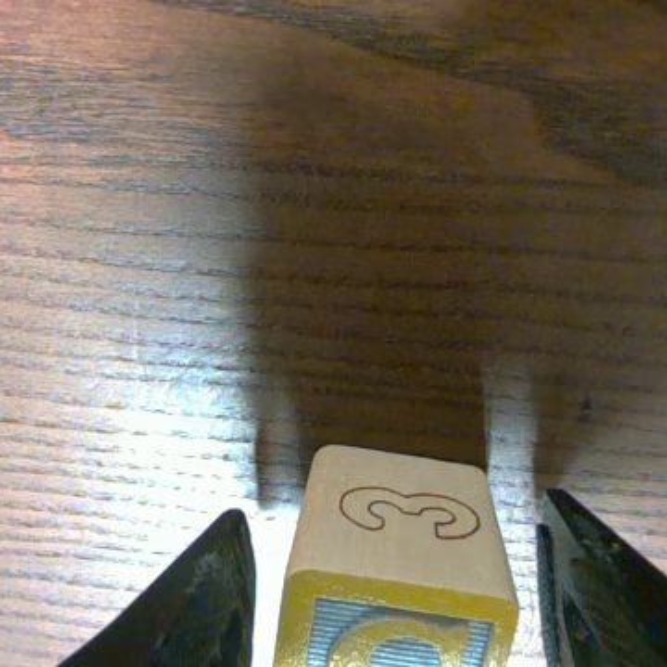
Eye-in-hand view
1. Lateral shift needed to align the end effector with the block at x=399, y=599?
0.3cm right
2. I want to know how far the block at x=399, y=599 is from the camera.
7.3cm
